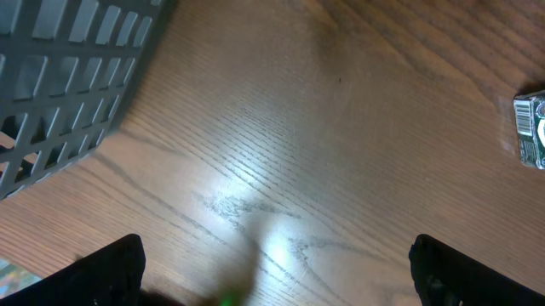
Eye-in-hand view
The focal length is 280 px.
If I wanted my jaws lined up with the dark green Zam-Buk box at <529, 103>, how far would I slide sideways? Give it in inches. 8.5 in to the right
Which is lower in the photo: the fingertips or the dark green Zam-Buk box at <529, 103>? the fingertips
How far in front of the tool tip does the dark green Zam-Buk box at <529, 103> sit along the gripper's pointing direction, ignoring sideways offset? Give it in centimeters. 15.6 cm
